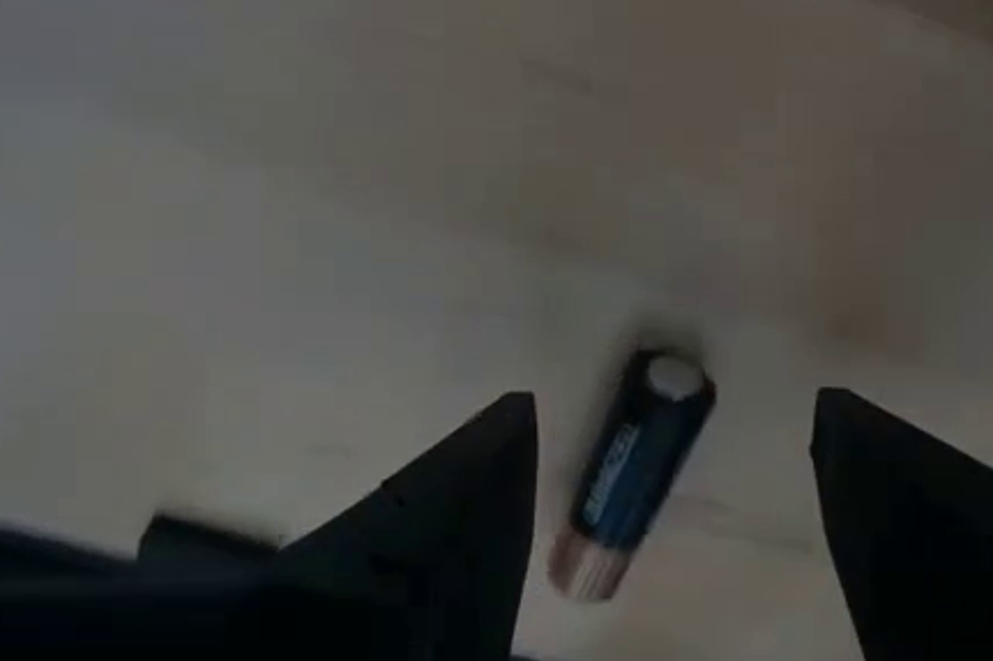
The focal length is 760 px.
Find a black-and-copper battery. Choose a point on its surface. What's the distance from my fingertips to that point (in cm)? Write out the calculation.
Where the fingertips would meet: pixel (671, 418), depth ≈ 10.9 cm
Black-and-copper battery: pixel (639, 473), depth ≈ 11.8 cm
Ahead = object depth − fingertip depth = 11.8 − 10.9 = 0.9 cm
Right of the fingertips ≈ -0.4 cm
Down from the fingertips ≈ 1.0 cm
Distance = √(ahead² + right² + down²) = √(0.9² + (-0.4)² + 1.0²) = 1.4 cm
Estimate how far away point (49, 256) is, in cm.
11.6
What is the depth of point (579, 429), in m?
0.13
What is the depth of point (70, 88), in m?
0.10
